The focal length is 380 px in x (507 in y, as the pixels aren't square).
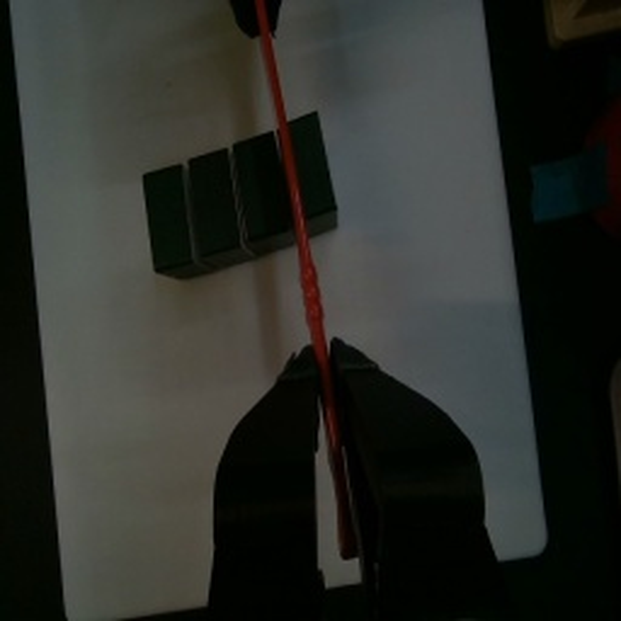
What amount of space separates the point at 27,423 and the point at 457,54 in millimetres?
274

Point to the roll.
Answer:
(309, 277)

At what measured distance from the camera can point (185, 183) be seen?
16.3 cm

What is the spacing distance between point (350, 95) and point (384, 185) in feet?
0.133

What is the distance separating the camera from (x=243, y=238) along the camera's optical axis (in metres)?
0.163

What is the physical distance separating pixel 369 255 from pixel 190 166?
0.093 m

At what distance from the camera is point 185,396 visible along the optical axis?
0.653 feet

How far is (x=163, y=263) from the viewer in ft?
0.531

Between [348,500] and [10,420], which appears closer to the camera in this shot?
[348,500]

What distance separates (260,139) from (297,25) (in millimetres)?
74

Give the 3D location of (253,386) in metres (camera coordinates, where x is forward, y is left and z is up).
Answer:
(0.197, 0.031, -0.030)

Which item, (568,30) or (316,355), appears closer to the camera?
(316,355)

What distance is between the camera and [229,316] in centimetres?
19.9

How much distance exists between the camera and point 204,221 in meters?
0.162

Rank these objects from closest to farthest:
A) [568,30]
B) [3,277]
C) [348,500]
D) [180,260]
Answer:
[348,500] < [180,260] < [568,30] < [3,277]

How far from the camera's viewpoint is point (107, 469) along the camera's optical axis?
0.200 m

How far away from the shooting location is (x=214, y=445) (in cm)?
19.7

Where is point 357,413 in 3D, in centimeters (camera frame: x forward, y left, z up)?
(9.0, -1.1, -1.8)
